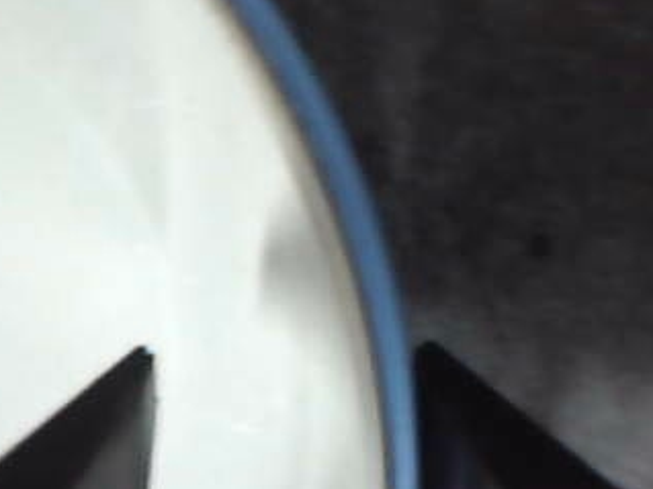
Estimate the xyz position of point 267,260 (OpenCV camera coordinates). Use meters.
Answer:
(-0.009, 0.002, 0.133)

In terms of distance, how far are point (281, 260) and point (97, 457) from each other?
45mm

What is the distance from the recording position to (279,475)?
0.15 meters

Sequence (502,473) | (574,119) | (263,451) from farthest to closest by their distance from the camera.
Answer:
(263,451) > (574,119) > (502,473)

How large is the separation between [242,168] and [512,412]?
0.160 feet

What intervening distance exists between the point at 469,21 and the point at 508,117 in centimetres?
1.4

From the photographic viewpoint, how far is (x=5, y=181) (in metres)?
0.15

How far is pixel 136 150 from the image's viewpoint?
0.446 ft

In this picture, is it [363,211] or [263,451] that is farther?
[263,451]

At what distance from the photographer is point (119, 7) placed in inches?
4.92

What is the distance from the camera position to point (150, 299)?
14.7 cm

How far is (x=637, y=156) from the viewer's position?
120 millimetres

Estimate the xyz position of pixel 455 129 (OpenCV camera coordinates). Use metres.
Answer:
(0.018, -0.016, 0.128)

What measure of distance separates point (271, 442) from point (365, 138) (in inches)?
1.95

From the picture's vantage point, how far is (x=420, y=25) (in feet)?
0.41

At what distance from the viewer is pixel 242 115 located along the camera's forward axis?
0.404ft

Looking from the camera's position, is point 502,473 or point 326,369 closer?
point 502,473

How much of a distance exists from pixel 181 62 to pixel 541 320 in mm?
62

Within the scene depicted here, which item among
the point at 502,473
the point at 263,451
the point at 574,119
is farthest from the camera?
the point at 263,451

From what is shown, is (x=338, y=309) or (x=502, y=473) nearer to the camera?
(x=502, y=473)

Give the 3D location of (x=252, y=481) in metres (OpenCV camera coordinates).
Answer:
(-0.012, 0.038, 0.152)

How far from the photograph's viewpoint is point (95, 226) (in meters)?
0.15
